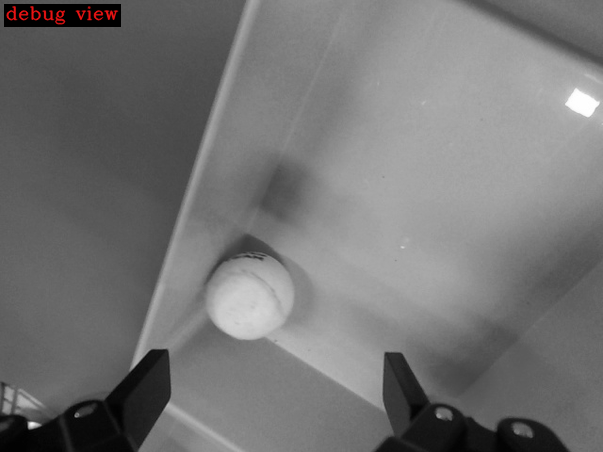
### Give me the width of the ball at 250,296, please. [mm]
66

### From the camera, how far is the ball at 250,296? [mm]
262

